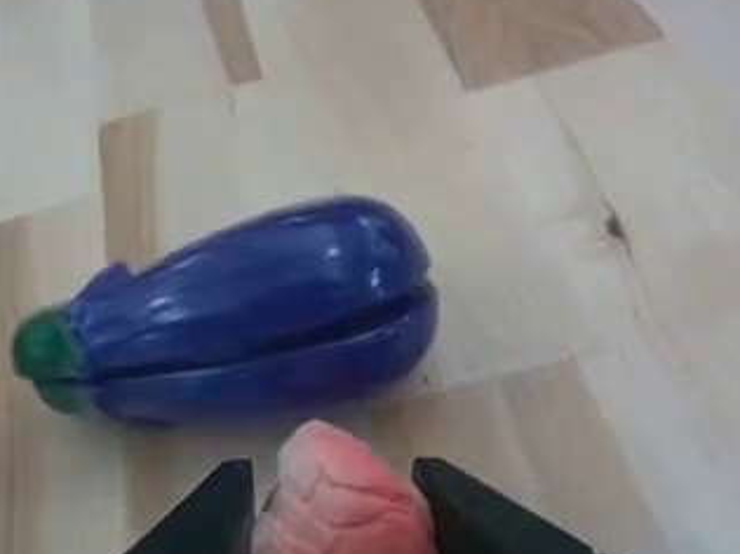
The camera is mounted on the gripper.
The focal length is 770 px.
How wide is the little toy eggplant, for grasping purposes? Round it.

I'd estimate 3 centimetres.

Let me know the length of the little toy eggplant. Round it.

I make the little toy eggplant about 7 centimetres.

